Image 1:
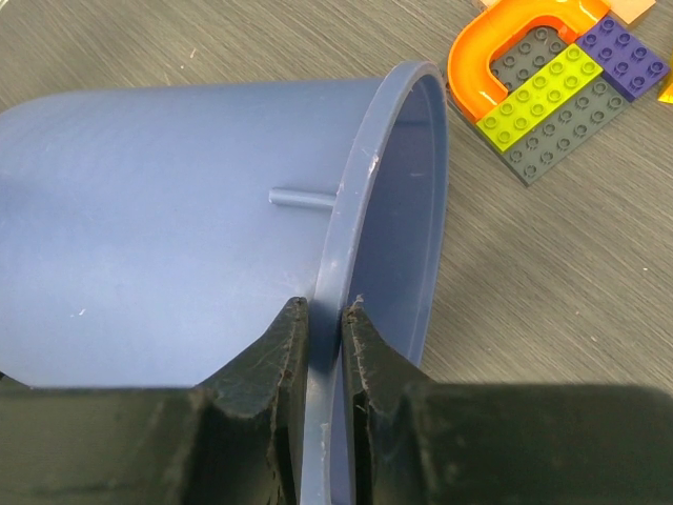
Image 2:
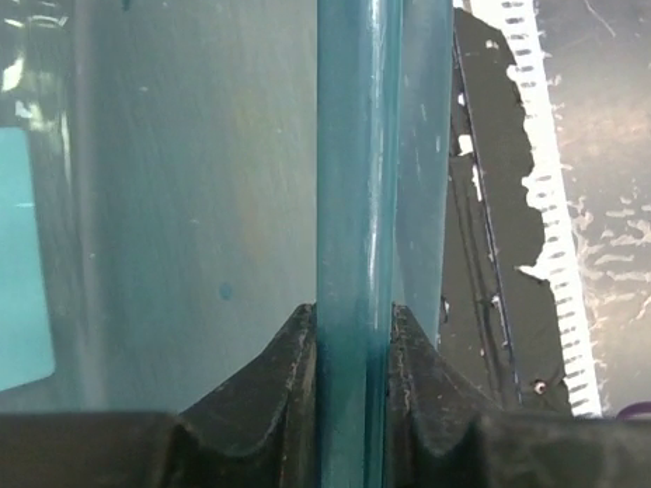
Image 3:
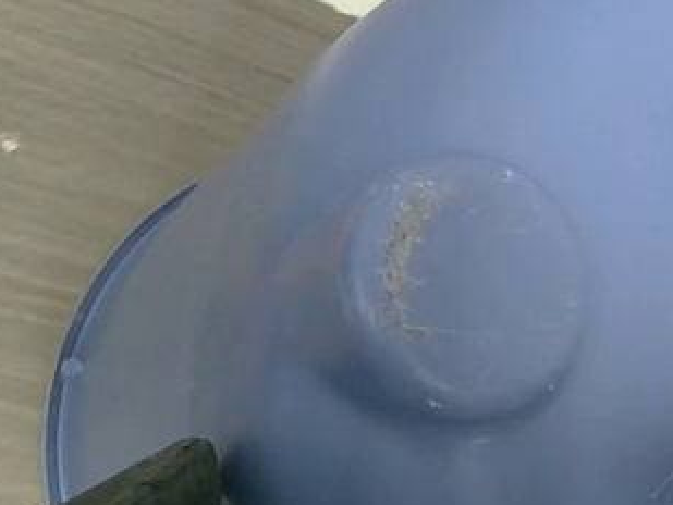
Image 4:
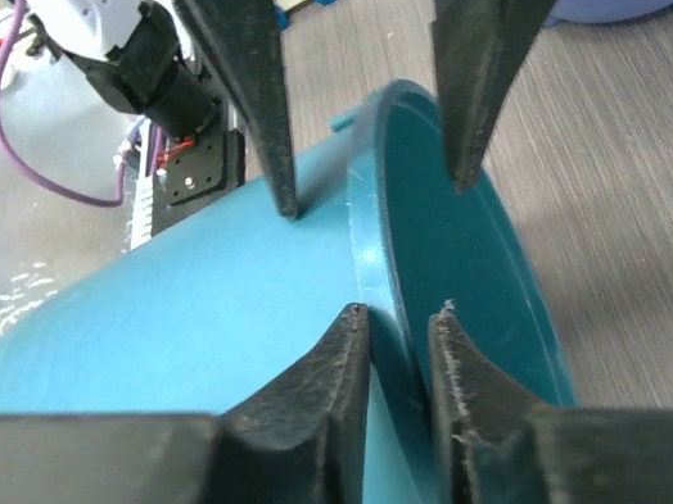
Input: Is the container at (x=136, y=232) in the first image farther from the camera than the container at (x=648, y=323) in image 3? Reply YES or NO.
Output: YES.
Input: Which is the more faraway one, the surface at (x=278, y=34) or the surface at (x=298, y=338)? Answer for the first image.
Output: surface at (x=278, y=34)
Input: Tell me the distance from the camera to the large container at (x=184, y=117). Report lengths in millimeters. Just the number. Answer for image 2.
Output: 346
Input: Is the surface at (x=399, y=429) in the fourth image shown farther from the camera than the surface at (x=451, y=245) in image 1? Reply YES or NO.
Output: NO.
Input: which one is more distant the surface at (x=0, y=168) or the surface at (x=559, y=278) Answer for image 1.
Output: surface at (x=559, y=278)
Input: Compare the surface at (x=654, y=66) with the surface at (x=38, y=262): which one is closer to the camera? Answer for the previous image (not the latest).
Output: surface at (x=654, y=66)
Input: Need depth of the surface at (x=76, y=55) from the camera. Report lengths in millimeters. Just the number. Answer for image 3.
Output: 398
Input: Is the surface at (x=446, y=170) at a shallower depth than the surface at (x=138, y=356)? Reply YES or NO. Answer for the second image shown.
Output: NO.
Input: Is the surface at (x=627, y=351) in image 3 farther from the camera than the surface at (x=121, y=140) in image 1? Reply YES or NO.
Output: NO.
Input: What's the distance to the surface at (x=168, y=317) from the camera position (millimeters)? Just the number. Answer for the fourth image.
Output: 187
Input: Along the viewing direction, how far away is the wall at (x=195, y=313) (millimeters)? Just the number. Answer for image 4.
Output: 182
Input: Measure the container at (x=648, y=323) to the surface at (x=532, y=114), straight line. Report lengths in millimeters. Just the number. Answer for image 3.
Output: 35
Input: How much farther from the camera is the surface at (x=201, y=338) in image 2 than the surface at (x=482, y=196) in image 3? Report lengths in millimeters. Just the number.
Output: 229
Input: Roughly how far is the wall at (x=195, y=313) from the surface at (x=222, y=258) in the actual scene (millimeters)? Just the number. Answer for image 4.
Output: 19
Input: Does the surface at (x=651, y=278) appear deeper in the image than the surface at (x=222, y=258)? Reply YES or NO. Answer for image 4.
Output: YES.
